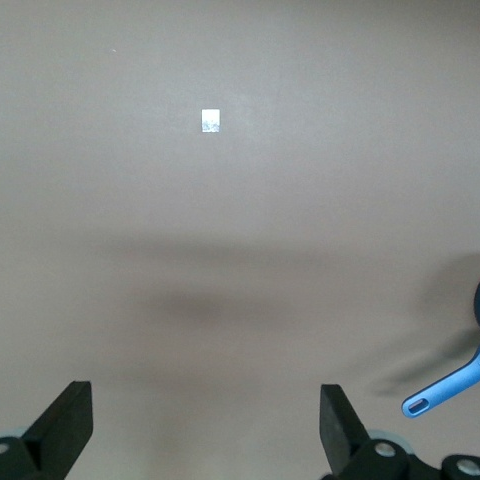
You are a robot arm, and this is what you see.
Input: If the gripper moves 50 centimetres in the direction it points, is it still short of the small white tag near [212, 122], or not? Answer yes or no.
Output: no
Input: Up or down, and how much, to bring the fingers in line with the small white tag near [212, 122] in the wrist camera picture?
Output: up 19.9 centimetres
